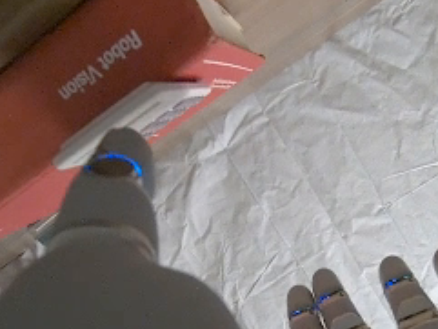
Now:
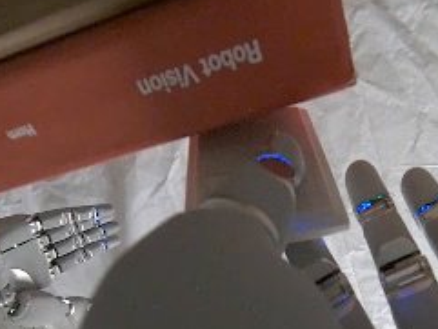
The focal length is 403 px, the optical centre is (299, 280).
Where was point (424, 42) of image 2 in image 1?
[382, 59]
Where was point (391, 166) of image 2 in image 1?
[382, 177]
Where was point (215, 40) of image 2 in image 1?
[104, 40]
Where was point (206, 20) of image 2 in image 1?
[93, 26]
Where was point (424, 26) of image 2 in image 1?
[378, 46]
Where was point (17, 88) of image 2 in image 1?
out of view
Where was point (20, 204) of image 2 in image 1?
hidden
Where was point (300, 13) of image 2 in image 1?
out of view
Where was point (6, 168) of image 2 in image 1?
out of view
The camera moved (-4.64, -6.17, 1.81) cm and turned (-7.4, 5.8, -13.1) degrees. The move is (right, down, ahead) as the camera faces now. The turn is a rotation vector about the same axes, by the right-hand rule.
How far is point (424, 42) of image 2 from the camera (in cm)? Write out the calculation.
Match in image 1: (382, 59)
Lens distortion: small, but non-square pixels can throw off triangulation
Estimated depth ~ 75.1 cm
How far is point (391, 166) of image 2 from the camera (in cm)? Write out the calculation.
Match in image 1: (382, 177)
Lens distortion: small, but non-square pixels can throw off triangulation
Estimated depth ~ 85.1 cm
